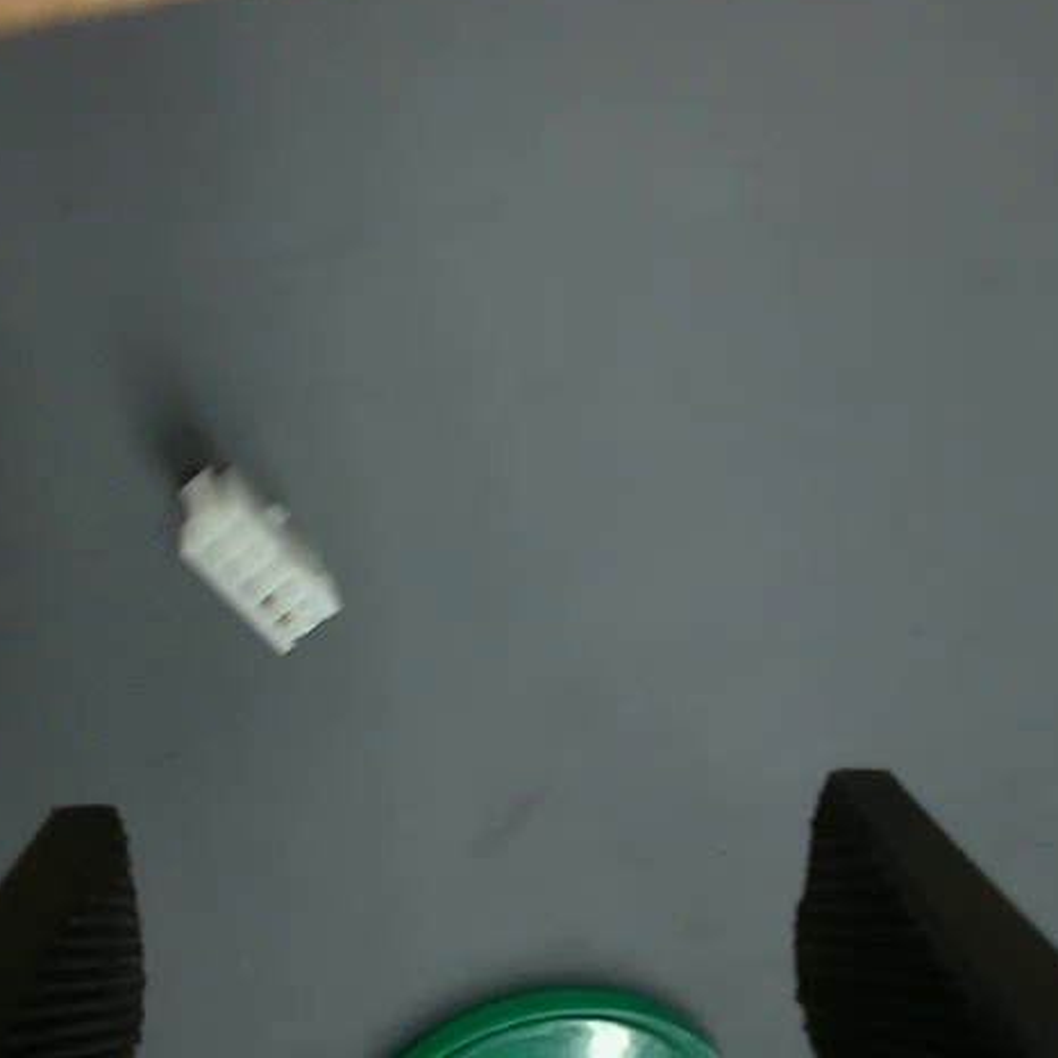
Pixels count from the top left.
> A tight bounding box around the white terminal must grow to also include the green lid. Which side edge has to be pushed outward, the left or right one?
Right
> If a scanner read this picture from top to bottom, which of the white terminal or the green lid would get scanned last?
The green lid
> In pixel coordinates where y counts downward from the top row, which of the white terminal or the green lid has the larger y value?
The green lid
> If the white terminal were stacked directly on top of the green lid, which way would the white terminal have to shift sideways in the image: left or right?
Right
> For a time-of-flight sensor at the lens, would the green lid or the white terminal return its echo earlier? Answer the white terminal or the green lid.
The green lid
